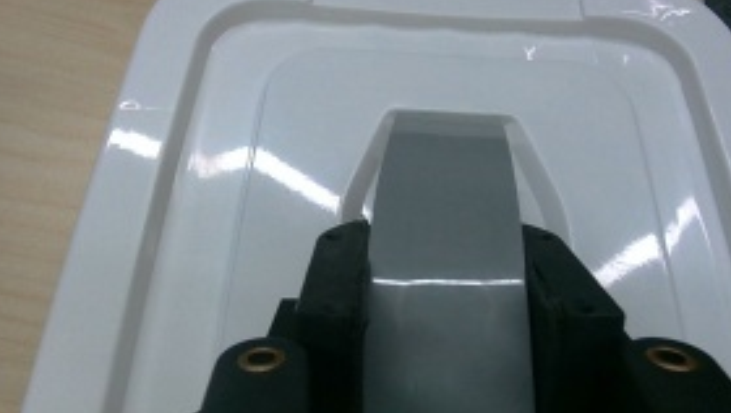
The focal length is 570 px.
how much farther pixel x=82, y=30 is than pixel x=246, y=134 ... 0.099 m.
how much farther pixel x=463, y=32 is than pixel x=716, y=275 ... 0.051 m.
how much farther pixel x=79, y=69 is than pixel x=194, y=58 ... 0.081 m.
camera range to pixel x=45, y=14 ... 0.242 m.
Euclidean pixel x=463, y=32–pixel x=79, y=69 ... 0.155 m.
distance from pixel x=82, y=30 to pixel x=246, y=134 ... 0.143 m.
